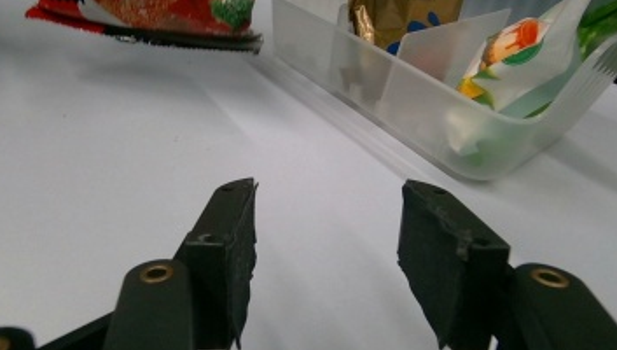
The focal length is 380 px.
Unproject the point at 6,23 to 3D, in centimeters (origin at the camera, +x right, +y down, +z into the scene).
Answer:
(-27.3, -13.7, 33.1)

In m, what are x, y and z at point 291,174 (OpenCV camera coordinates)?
(-0.010, 0.000, 0.220)

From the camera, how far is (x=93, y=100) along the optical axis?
255 millimetres

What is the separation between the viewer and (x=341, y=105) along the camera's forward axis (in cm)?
28.1

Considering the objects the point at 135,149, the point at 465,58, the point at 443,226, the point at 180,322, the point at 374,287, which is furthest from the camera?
the point at 465,58

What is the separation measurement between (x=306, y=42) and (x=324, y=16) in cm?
8.8

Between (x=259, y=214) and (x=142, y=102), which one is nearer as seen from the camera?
(x=259, y=214)

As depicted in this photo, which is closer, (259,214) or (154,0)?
(259,214)

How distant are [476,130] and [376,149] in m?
0.061

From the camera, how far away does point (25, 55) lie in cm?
29.2

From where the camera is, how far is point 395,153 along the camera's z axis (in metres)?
0.246

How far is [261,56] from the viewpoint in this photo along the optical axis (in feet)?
1.074

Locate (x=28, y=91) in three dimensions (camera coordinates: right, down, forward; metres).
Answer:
(-0.194, -0.058, 0.254)

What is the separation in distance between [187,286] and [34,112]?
0.241m

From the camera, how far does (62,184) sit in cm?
19.4

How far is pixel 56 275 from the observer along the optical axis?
156 millimetres

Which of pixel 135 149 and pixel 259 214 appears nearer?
pixel 259 214

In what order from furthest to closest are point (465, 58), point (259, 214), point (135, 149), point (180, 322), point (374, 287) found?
1. point (465, 58)
2. point (135, 149)
3. point (259, 214)
4. point (374, 287)
5. point (180, 322)

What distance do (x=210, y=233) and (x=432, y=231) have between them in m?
0.048

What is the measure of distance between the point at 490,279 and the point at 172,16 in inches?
10.22

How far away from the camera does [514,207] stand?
22.0cm

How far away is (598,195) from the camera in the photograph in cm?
23.6

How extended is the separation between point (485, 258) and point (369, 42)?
0.195 meters
